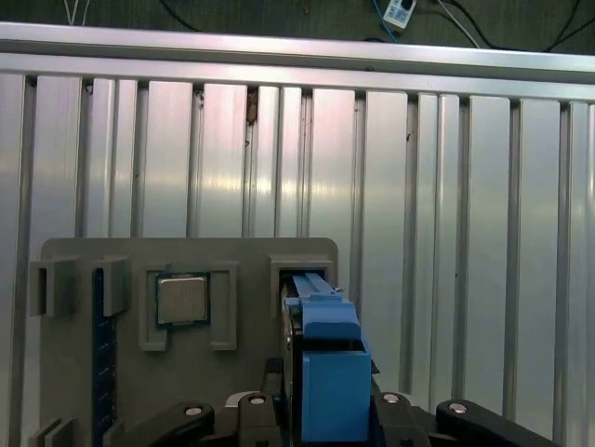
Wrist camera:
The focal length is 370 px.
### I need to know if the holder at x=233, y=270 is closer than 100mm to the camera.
no

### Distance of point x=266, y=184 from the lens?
271mm

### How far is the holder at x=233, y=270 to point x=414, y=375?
154mm

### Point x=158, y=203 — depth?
267mm

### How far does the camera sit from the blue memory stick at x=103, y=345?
245mm

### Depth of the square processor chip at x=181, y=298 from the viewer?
248mm

